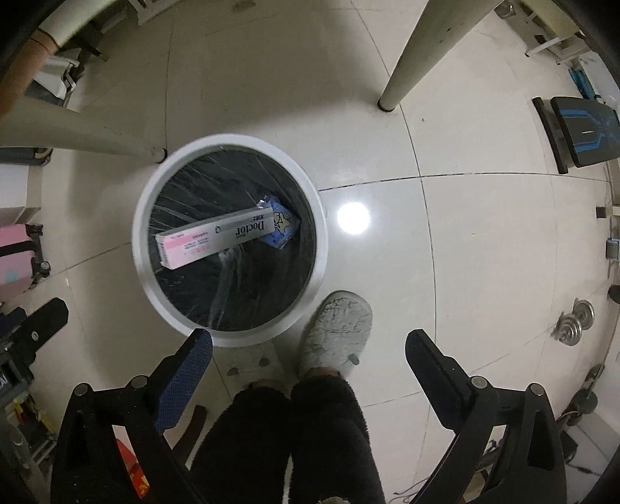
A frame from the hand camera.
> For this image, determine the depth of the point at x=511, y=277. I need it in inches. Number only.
20.8
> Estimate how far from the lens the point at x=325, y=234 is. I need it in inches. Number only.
9.0
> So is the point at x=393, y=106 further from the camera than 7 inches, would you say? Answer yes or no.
yes
